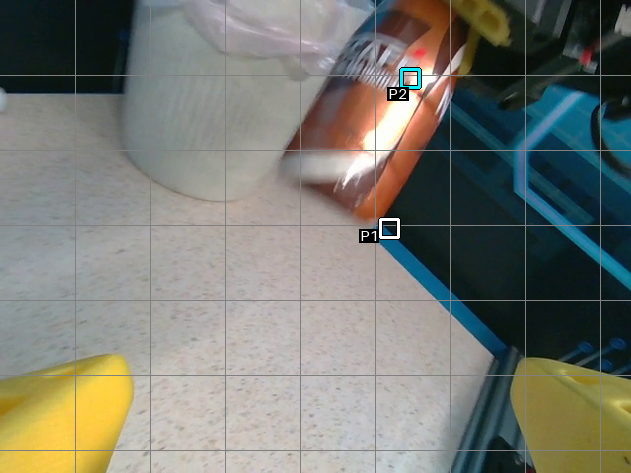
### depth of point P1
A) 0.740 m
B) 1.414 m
A

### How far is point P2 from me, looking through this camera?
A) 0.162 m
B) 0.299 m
A

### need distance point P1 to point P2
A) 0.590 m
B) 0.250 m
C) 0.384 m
A

